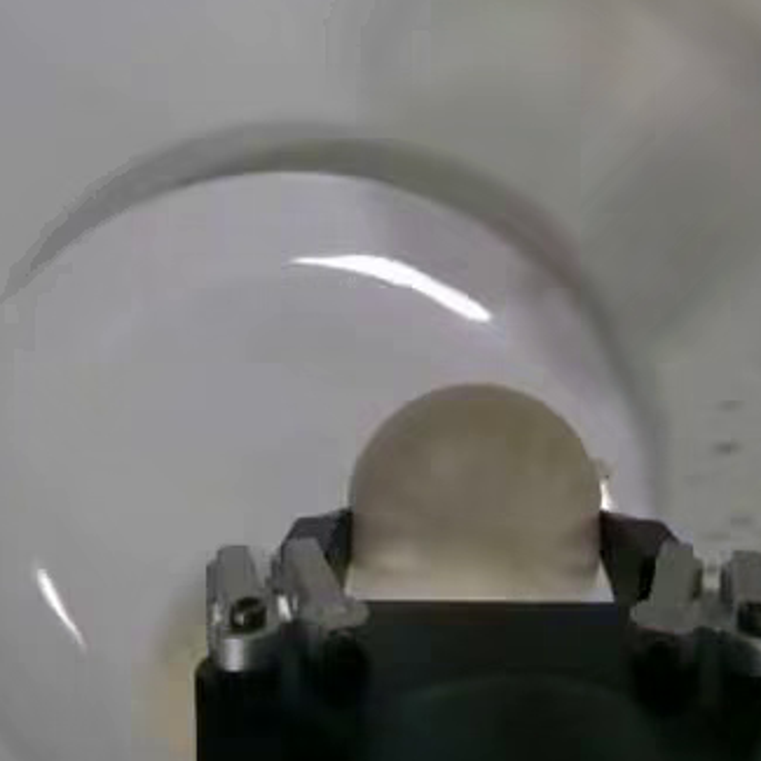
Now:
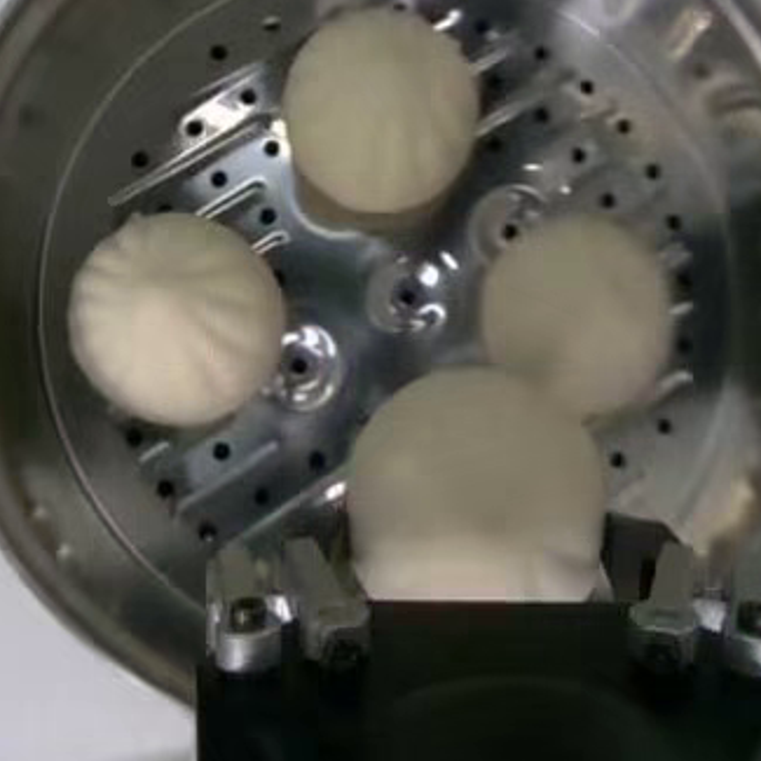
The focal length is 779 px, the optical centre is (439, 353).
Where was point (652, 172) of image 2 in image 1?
out of view
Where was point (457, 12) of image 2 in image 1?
out of view
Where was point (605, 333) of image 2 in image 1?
out of view
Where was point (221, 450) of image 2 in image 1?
out of view
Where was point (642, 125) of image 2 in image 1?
out of view
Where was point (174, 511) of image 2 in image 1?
out of view
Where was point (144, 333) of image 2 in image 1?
out of view
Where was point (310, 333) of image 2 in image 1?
out of view
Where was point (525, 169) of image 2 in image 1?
out of view
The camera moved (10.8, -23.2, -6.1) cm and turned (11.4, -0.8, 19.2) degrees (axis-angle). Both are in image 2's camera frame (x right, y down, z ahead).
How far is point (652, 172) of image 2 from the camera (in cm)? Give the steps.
Same point in image 1: out of view, so can't triangulate
Depth ≈ 32.7 cm
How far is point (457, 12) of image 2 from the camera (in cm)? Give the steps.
Same point in image 1: out of view, so can't triangulate
Depth ≈ 32.4 cm
